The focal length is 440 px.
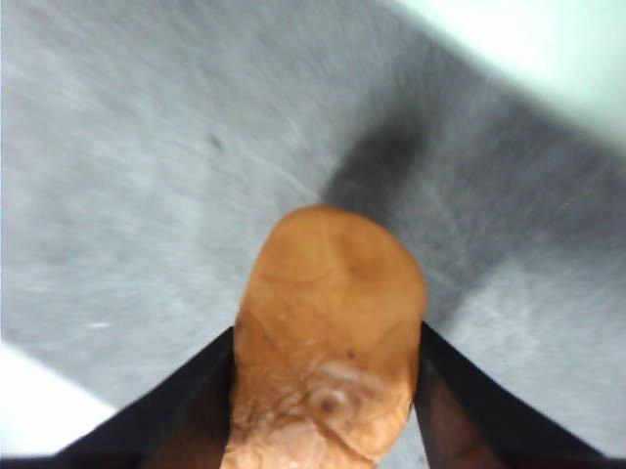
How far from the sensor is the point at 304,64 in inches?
5.30

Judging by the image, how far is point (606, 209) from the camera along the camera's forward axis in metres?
0.13

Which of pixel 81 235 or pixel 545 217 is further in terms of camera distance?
pixel 81 235

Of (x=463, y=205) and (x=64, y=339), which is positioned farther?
(x=64, y=339)

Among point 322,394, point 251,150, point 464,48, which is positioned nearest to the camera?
point 322,394

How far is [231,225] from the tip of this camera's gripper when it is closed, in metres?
0.06

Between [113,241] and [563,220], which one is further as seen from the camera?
[113,241]

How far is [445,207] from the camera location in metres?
0.14

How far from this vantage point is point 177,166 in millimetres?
156

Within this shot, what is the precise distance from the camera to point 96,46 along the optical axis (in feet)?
0.48

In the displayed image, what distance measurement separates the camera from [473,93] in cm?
12.8

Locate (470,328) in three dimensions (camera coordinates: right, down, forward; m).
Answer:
(0.053, 0.034, 0.156)

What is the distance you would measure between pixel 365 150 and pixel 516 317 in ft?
0.25

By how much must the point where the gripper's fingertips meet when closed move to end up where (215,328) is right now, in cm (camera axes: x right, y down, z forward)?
(-4.4, 0.9, 5.6)

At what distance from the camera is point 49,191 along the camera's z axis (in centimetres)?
17.1

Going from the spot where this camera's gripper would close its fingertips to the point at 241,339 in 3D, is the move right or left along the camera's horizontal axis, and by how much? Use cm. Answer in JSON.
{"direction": "left", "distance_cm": 1.9}

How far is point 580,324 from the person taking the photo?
14.8cm

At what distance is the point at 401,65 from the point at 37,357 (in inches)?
8.03

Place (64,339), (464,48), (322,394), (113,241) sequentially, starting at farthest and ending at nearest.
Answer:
1. (64,339)
2. (113,241)
3. (464,48)
4. (322,394)

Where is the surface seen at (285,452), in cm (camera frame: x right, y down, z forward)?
(-0.7, 4.5, 9.0)

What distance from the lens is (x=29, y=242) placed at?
18.2 cm

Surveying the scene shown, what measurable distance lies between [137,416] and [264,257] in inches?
1.79

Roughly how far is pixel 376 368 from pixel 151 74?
0.385 ft

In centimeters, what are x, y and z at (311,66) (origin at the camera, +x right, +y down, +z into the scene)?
(-0.3, -5.1, 13.4)

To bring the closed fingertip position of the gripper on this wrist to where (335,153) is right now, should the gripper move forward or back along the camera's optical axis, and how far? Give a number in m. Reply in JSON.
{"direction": "forward", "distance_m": 0.020}

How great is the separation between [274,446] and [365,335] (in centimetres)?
2.9
